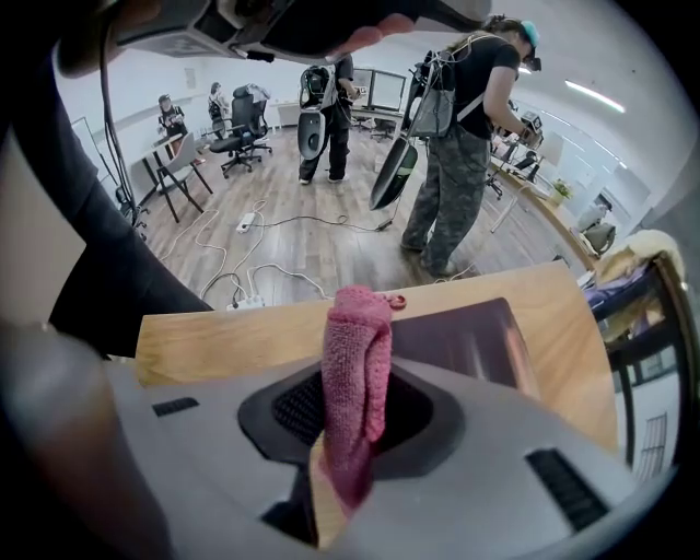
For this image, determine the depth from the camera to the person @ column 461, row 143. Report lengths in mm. About 524 mm.
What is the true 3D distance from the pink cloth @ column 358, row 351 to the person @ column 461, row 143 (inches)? 34.7 in
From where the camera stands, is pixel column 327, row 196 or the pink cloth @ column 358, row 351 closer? Closer: the pink cloth @ column 358, row 351
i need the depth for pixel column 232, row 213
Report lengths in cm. About 135.2 cm.
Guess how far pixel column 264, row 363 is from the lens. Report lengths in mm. Depth: 111 mm.
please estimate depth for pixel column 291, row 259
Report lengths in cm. Somewhere near 110.5 cm.
